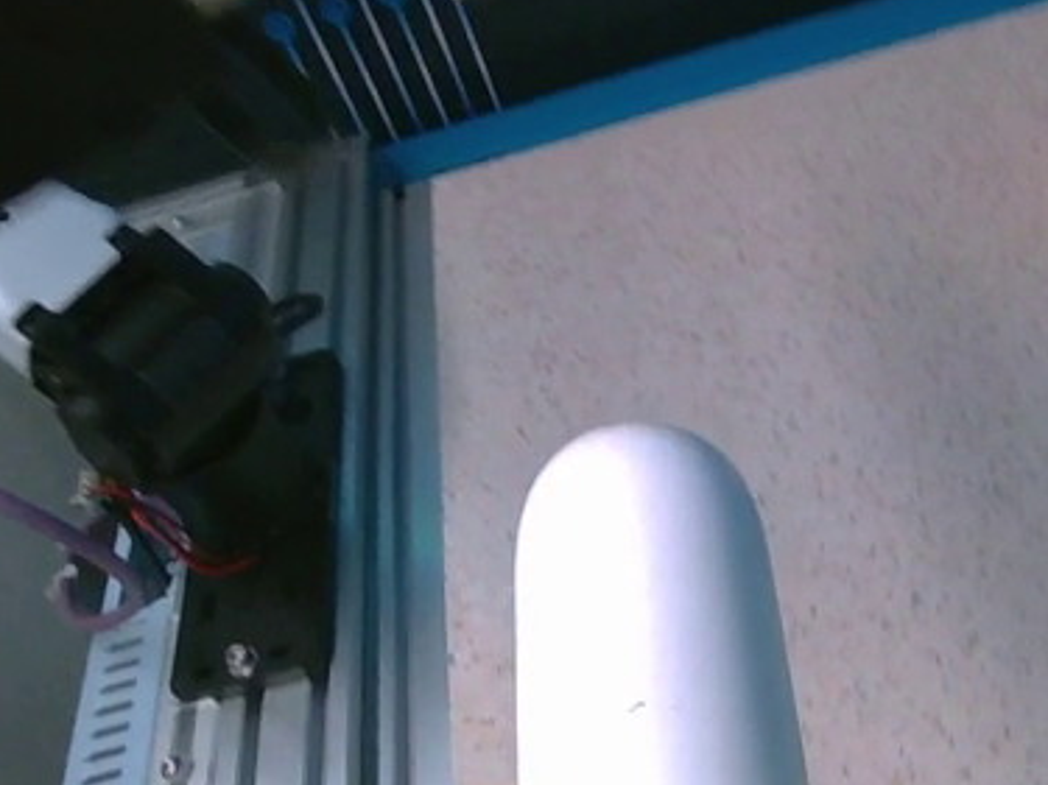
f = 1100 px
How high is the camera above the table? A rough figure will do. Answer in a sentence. It's 38 centimeters up.
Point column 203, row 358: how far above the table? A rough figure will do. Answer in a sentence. It's 12 centimeters up.
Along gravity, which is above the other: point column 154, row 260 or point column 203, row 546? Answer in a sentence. Point column 154, row 260 is higher.
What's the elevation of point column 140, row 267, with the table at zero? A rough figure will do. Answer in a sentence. Its height is 16 centimeters.
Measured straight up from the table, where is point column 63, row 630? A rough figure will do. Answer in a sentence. Its height is 0 centimeters.
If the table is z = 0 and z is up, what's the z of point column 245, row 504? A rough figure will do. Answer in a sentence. Its height is 4 centimeters.
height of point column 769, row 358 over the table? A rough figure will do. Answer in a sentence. Its height is 0 centimeters.
